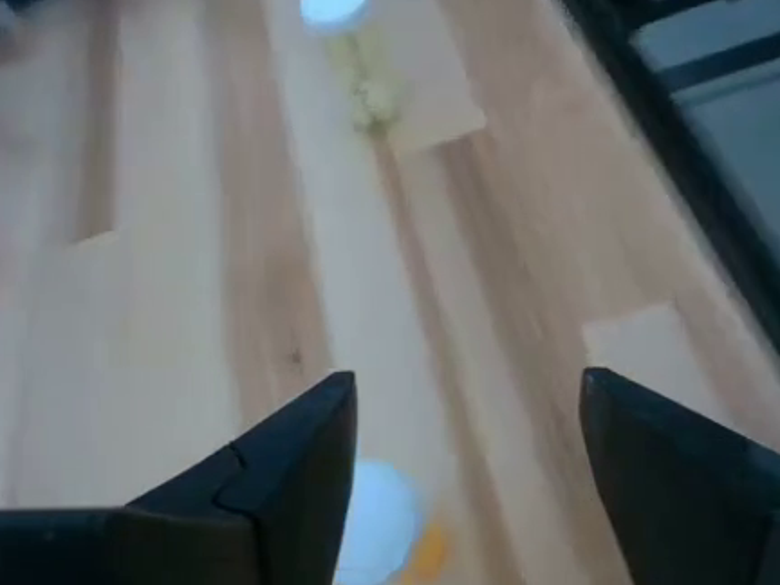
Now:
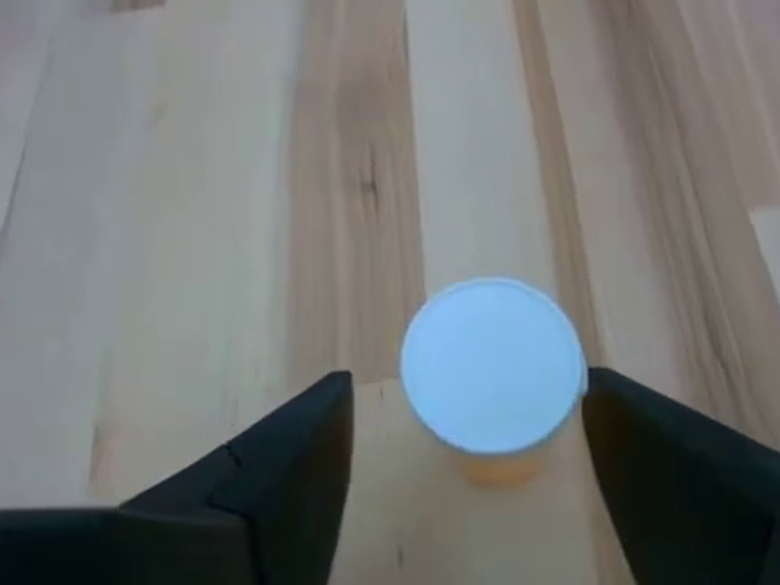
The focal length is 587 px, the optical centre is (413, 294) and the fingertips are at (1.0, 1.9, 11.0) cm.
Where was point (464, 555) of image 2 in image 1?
out of view
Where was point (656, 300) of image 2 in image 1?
[517, 407]
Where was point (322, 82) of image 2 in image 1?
[244, 270]
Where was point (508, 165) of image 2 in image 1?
[396, 321]
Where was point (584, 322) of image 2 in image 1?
[464, 431]
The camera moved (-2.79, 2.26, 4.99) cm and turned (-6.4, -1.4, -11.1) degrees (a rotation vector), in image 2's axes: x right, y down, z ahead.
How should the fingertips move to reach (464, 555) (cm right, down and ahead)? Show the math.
Match in image 1: out of view, so can't triangulate
Depth by eye ≈ 13.0 cm
Right of the camera = (x - centre x) * depth / focal length = (464 - 413) * 13.0 / 587 = 1.1 cm
Down from the camera = (y - centre y) * depth / focal length = (555 - 294) * 13.0 / 587 = 5.8 cm
From the fingertips = (right, down, depth) - fingertips = (1.1, 5.8, 13.0) - (1.0, 1.9, 11.0) = (0.1, 3.9, 2.0) cm
If I closed now, would that point be between the fingertips? no
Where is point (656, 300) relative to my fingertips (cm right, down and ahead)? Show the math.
Match in image 1: (517, 407)
Lens distortion: small
Corrected for the turn = (517, 407) rotated by (6.4, 1.4, 11.1) degrees = (513, 360)
Shift in x = 513 - 656 = -143 px
Pixels from centre = 513 - 413 = 100 px
Depth = (focal length * move right - pixels from centre * move ahead) / shift = (587 * (-2.79) - 100 * 4.99) / (-143) = (-1637.73 - 499) / (-143) = -2136.73 / (-143) = 14.9 cm
Right of the camera = (x - centre x) * depth / focal length = (656 - 413) * 14.9 / 587 = 6.2 cm
Down from the camera = (y - centre y) * depth / focal length = (300 - 294) * 14.9 / 587 = 0.2 cm
From the fingertips = (right, down, depth) - fingertips = (6.2, 0.2, 14.9) - (1.0, 1.9, 11.0) = (5.2, -1.7, 3.9) cm
If I closed now, would that point be between the fingertips? no
